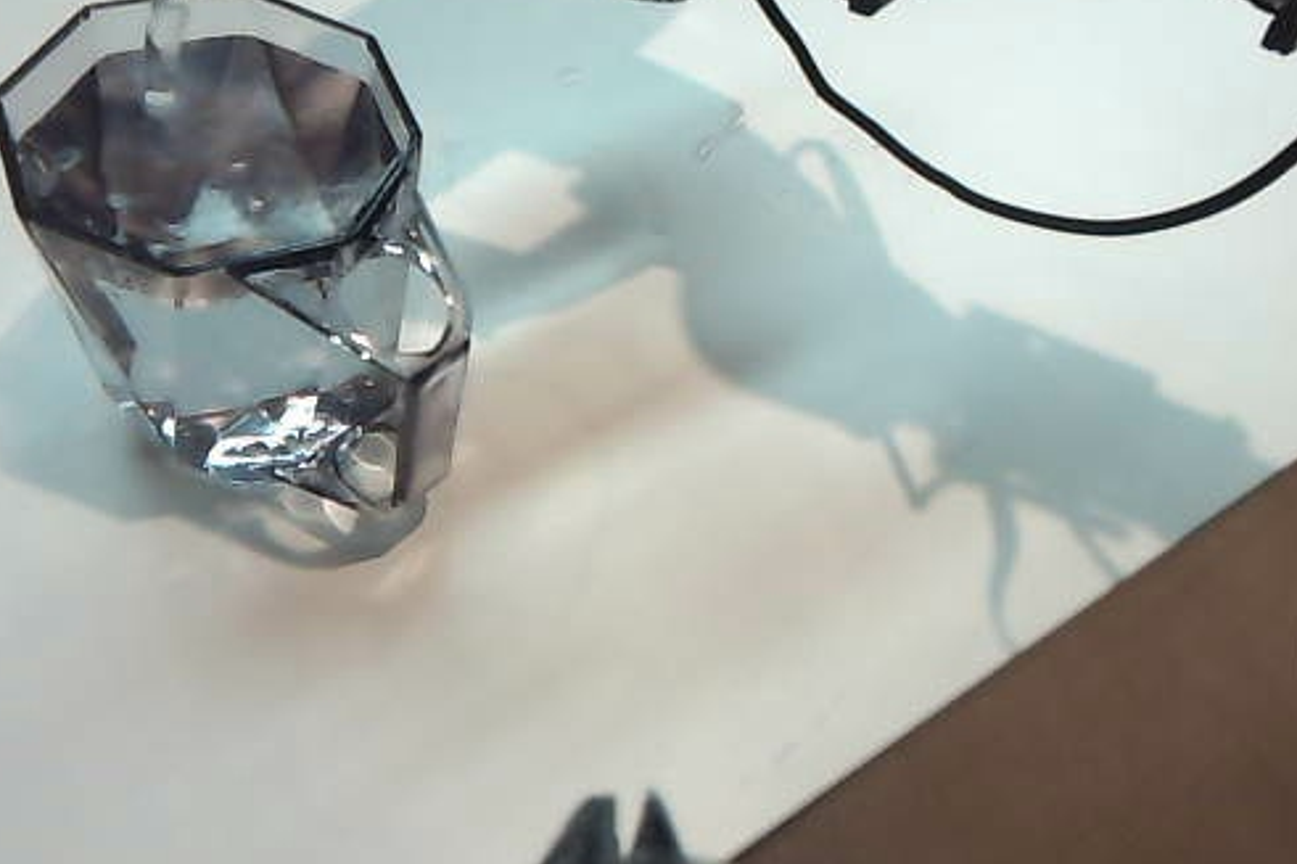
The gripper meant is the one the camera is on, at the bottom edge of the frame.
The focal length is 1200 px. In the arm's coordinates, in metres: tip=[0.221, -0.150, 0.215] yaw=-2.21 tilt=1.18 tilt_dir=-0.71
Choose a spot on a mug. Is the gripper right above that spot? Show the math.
Mug: at (220, 270)
Going straight down, the gripper lands: below the picture
Offset right in the picture: about -0.075 m
Offset up in the picture: about 0.123 m
Picture right, in the arm's axes = (cos(yaw), sin(yaw)) = (cos(-2.21), sin(-2.21)) = (-0.597, -0.803)
Picture up, in the arm's axes = (-sin(yaw), cos(yaw)) = (0.803, -0.597)
Move = offset right * picture right + offset up * picture up = -0.075 * (-0.597, -0.803) + 0.123 * (0.803, -0.597) = (0.144, -0.013) m
New position = tip + move = (0.221, -0.150) + (0.144, -0.013) = (0.365, -0.163) m
Distance to move = sqrt(0.144^2 + (-0.013)^2) = 0.145 m
Lined up (within 0.02 m)? 0.145 >= 0.02, so no
